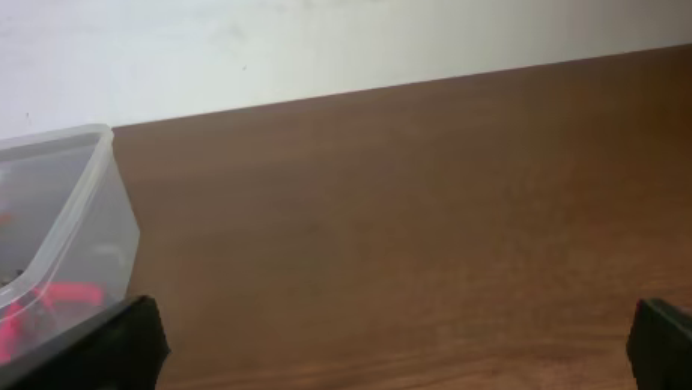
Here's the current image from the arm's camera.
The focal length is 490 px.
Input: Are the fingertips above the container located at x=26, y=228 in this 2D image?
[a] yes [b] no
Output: [b]
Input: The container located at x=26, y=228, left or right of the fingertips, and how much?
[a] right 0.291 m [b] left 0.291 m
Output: [b]
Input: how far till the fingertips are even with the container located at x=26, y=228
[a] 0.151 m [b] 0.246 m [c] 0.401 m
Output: [b]
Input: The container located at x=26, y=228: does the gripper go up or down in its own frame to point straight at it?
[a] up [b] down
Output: [b]
